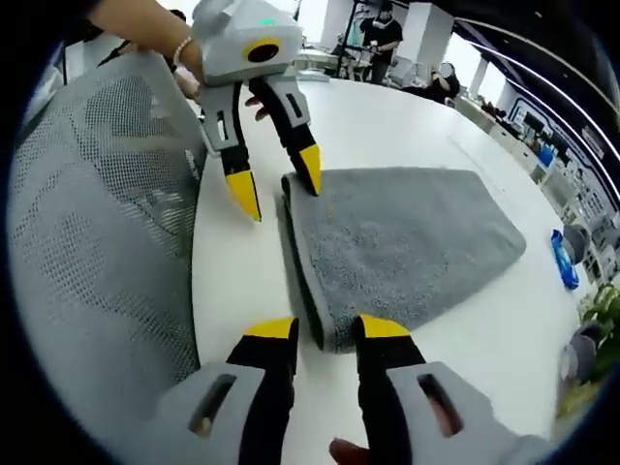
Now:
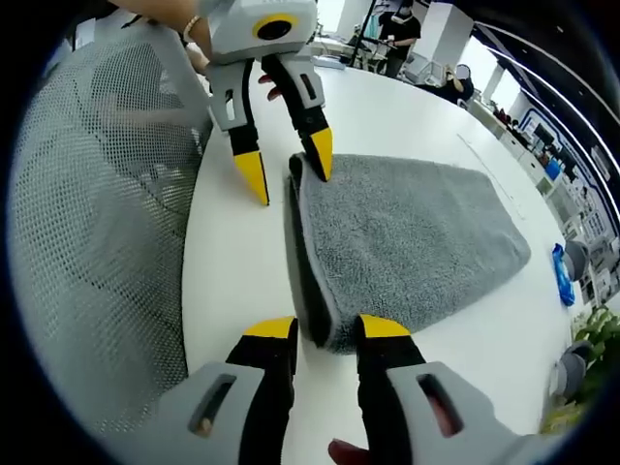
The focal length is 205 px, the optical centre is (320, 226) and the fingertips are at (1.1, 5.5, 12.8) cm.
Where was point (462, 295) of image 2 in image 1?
[458, 291]
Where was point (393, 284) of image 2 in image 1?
[387, 287]
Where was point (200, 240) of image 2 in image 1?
[204, 259]
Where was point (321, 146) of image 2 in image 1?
[309, 163]
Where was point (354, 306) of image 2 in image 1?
[353, 308]
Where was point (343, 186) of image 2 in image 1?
[333, 200]
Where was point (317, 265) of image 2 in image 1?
[312, 275]
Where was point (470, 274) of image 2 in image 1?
[463, 271]
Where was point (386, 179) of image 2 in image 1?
[374, 189]
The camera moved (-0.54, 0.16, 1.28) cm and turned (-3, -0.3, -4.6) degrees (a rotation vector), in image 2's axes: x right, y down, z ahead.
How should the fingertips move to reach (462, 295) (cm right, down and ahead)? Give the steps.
Same point in image 1: (458, 291)
Lens distortion: too large to triangulate
Depth by eye: about 13.9 cm
Right of the camera: about 12.4 cm
Down from the camera: about 6.1 cm
Offset = (right, down, depth) - fingertips = (12.4, 6.1, 13.9) - (1.1, 5.5, 12.8) = (11.3, 0.6, 1.1) cm
Between the fingers? no
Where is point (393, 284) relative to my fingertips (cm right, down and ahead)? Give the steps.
Same point in image 1: (387, 287)
Lens distortion: too large to triangulate
Depth by eye: about 14.2 cm
Right of the camera: about 5.5 cm
Down from the camera: about 4.3 cm
Offset = (right, down, depth) - fingertips = (5.5, 4.3, 14.2) - (1.1, 5.5, 12.8) = (4.4, -1.2, 1.4) cm
Between the fingers? maybe
